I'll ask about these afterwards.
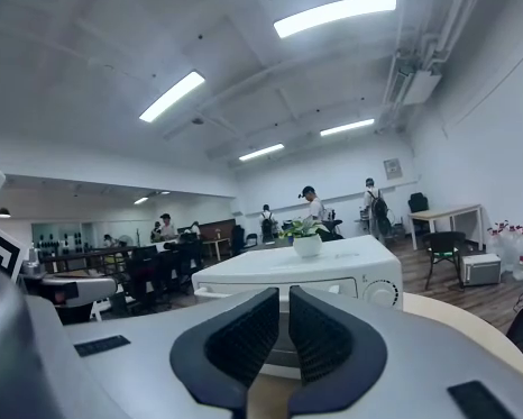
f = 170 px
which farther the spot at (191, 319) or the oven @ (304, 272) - the oven @ (304, 272)
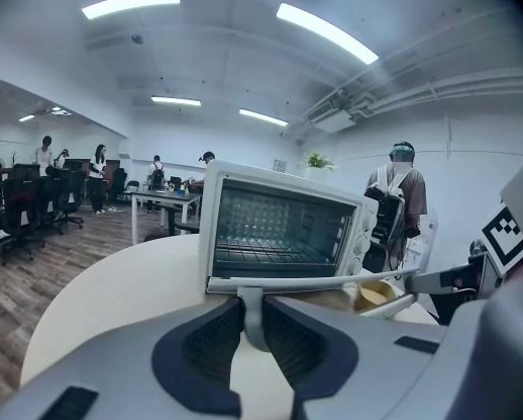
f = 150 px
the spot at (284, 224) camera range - 0.6 m
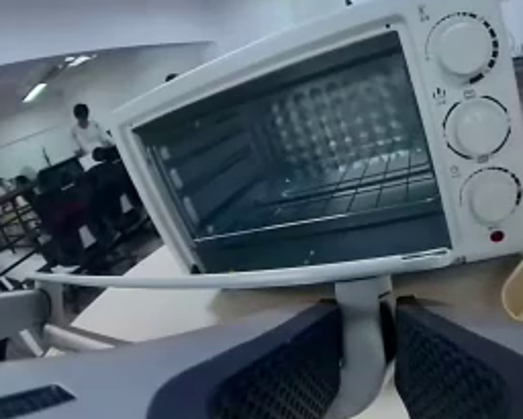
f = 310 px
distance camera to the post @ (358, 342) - 0.1 m
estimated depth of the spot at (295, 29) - 0.2 m
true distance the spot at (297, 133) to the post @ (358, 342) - 0.5 m
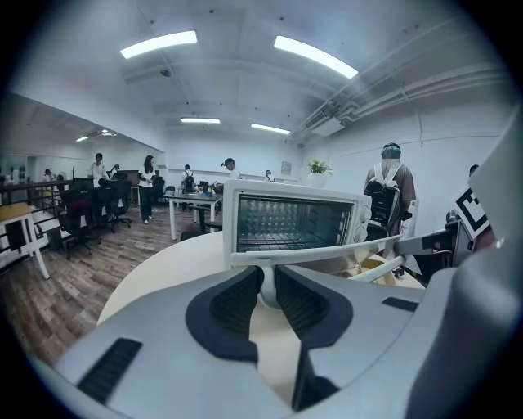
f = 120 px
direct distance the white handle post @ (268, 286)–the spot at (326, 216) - 0.4 m
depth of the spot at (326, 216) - 0.4 m
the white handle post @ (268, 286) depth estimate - 0.1 m
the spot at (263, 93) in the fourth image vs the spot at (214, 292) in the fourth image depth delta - 2.4 m
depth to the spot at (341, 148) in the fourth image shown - 2.9 m
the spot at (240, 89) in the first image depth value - 2.6 m
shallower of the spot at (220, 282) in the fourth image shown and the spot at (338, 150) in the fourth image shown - the spot at (220, 282) in the fourth image shown
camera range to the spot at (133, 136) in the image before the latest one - 0.4 m
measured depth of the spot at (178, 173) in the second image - 4.2 m
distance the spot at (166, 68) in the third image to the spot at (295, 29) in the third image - 5.4 m
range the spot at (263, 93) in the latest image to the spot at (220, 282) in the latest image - 3.8 m
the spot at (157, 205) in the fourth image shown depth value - 3.7 m
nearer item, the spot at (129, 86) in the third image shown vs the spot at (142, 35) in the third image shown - the spot at (142, 35) in the third image shown
